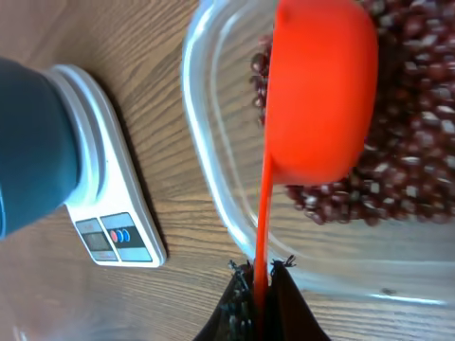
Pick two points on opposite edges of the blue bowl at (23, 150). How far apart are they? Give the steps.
True size: about 13.2 cm
Opposite edges: (24, 67), (24, 225)
Size in the image = 225 - 67 = 158 px
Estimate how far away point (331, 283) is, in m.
0.197
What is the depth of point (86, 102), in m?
0.274
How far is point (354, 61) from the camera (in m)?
0.091
